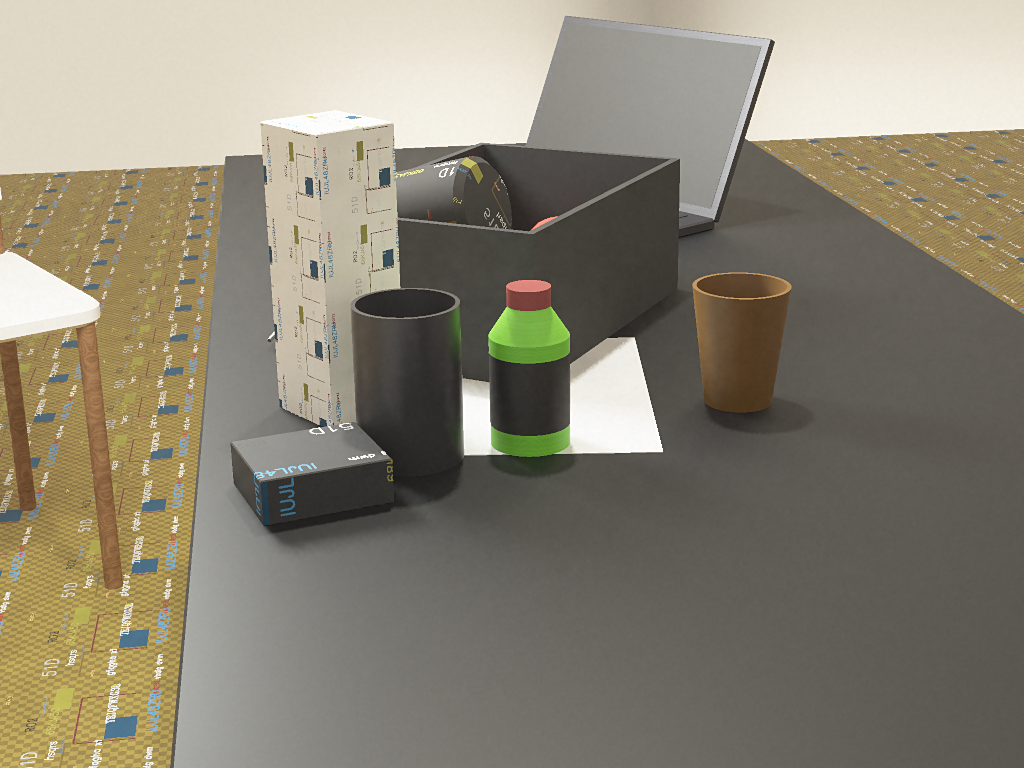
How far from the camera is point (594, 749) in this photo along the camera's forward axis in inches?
28.78

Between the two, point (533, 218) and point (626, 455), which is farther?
point (533, 218)

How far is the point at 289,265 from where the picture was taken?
1111mm

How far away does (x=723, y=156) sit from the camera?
1659 millimetres

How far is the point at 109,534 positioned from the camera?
2.444 meters

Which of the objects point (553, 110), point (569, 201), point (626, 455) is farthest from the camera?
point (553, 110)

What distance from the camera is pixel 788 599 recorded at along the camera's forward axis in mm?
869

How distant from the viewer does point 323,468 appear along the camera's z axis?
0.977 meters

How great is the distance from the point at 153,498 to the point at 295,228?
1810mm

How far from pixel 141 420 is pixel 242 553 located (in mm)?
2323

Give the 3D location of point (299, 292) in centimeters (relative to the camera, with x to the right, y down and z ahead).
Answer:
(-14.9, -6.4, 110.9)

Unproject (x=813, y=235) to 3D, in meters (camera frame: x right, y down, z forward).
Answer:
(0.310, -0.152, 1.629)

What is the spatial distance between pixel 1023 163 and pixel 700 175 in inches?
160.40

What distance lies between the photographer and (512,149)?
147.4 cm

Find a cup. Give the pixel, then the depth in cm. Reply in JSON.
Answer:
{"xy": [740, 337], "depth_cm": 111.9}

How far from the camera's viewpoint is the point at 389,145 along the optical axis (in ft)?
3.573

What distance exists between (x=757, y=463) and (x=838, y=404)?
5.26 inches
